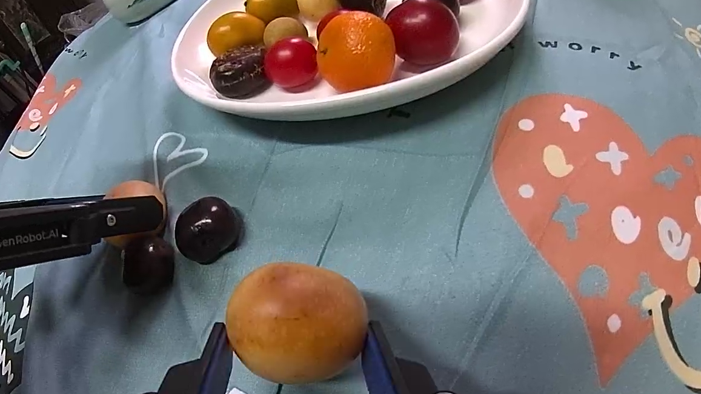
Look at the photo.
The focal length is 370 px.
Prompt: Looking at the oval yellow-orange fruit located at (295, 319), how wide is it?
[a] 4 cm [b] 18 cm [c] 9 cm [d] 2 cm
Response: [a] 4 cm

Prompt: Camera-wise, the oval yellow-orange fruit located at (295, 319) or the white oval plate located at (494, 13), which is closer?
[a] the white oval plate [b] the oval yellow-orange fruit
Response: [b] the oval yellow-orange fruit

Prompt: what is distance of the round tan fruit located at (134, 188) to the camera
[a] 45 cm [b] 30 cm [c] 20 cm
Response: [c] 20 cm

